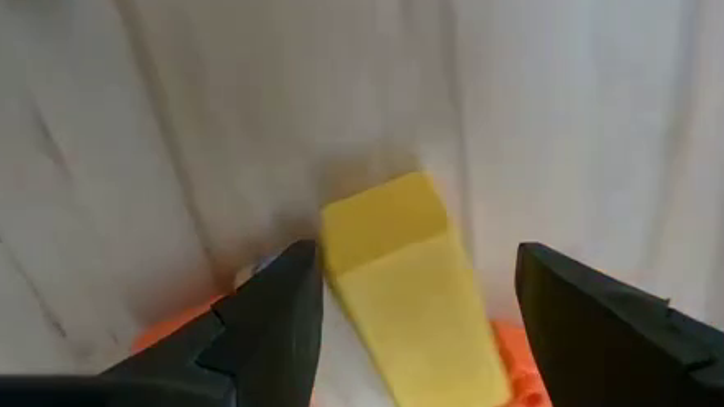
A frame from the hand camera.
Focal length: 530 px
[request] Could you estimate how far the spot at pixel (591, 117) is from the camera?
[reply] 5.7 in
[request] I want to know how far the spot at pixel (655, 143) is from the yellow block near (401, 292).
[reply] 3.6 in
[request] From this vantage point, how far off is the yellow block near (401, 292)?
[reply] 5.0 in
